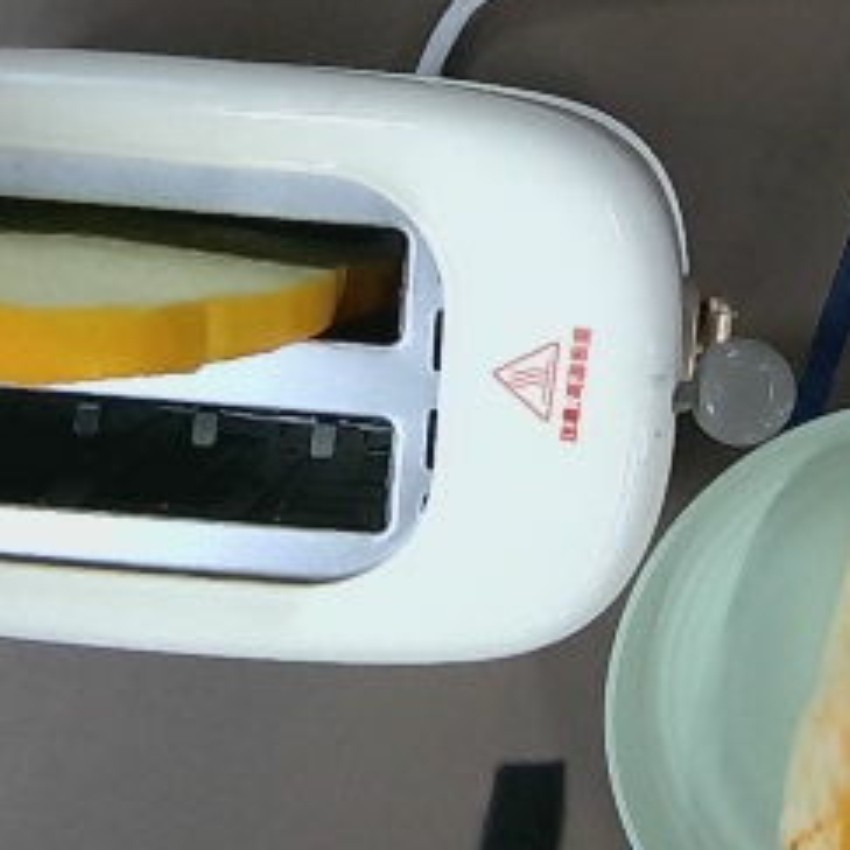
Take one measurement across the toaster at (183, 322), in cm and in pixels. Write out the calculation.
Physical size ≈ 12.9 cm
Edge pixels: (161, 650), (202, 60)
Apparent size = √((202 − 161)² + (650 − 60)²) = 591 px
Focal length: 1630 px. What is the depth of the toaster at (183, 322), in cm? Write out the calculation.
Distance from the camera = focal length × physical size ÷ apparent size = 1630 × 12.9 ÷ 591 = 35.6 cm
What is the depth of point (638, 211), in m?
0.355
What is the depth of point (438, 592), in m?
0.353
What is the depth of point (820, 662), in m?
0.503
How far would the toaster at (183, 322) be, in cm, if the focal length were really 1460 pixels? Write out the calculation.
Distance from the camera = focal length × physical size ÷ apparent size = 1460 × 12.9 ÷ 591 = 31.9 cm
